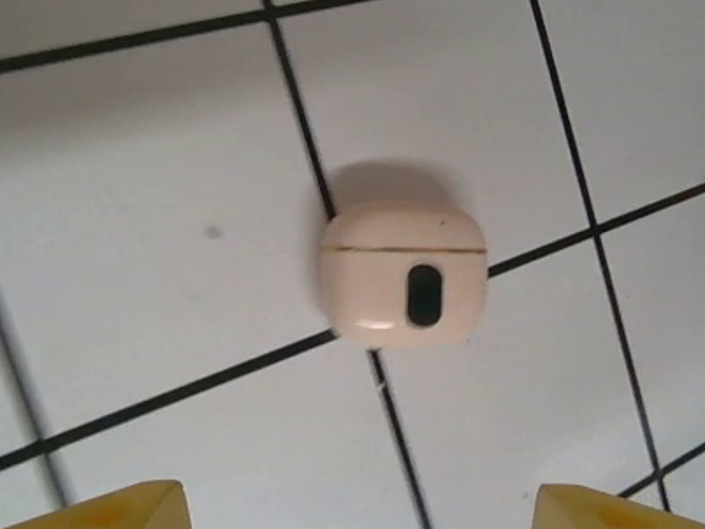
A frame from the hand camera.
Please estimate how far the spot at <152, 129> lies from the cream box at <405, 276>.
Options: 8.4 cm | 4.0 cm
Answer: 8.4 cm
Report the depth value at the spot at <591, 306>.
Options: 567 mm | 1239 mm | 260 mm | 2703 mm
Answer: 260 mm
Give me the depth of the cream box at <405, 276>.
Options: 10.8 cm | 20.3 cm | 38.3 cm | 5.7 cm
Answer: 20.3 cm
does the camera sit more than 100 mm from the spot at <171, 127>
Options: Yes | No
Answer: Yes
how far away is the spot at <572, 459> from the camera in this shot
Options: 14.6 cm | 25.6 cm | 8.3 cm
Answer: 25.6 cm
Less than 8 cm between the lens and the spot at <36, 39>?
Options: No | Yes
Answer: No
